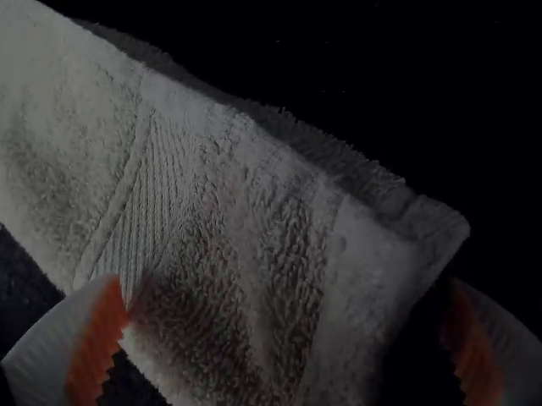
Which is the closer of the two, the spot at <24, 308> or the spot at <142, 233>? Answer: spot at <142, 233>
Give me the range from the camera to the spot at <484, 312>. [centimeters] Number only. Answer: 10.7
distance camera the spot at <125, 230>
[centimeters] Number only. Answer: 14.5
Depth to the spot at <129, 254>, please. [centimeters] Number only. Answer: 14.4
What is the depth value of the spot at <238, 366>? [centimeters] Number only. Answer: 12.6
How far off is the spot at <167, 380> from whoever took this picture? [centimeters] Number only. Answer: 13.5
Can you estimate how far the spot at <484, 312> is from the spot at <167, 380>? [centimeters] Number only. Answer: 9.6
